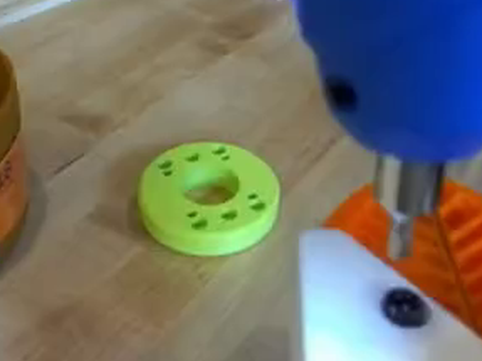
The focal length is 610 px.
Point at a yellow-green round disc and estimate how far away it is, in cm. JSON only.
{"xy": [210, 187], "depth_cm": 39.7}
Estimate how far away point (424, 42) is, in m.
0.080
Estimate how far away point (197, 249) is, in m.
0.353
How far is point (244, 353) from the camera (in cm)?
31.4
